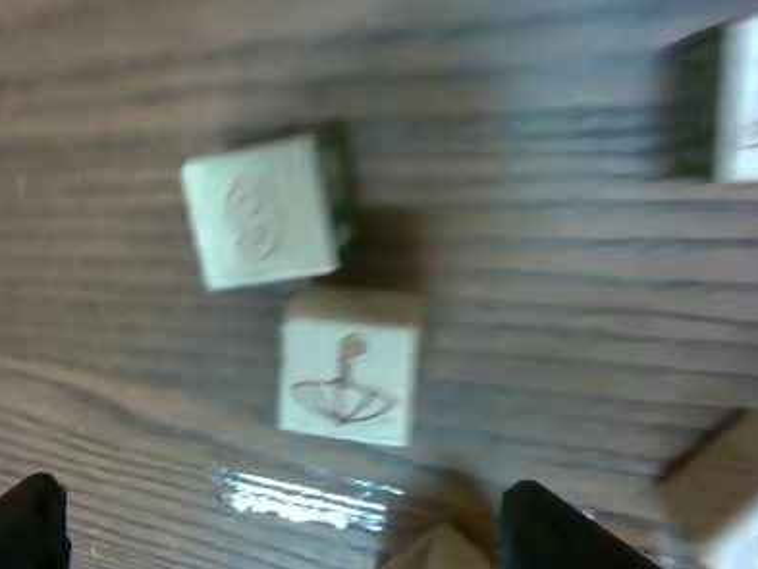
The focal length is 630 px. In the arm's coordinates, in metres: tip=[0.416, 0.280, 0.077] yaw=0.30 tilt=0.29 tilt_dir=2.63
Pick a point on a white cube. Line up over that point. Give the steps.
White cube: pixel (350, 325)
Spot straight below the gripper: (345, 384)
Gap right in the image ≈ 0.001 m
Gap up in the image ≈ 0.014 m
Image right, in the arm's axes = (cos(yaw), sin(yaw)) = (cos(0.30), sin(0.30)) = (0.955, 0.296)
Image up, in the arm's axes = (-sin(yaw), cos(yaw)) = (-0.296, 0.955)
Move = gap right × image right + gap up × image up = 0.001 × (0.955, 0.296) + 0.014 × (-0.296, 0.955) = (-0.003, 0.014) m
Target = tip + move = (0.416, 0.280) + (-0.003, 0.014) = (0.413, 0.294) m
Length of the move = √((-0.003)² + 0.014²) = 0.014 m
Lined up before moving (within 0.02 m)? 0.014 < 0.02, so yes
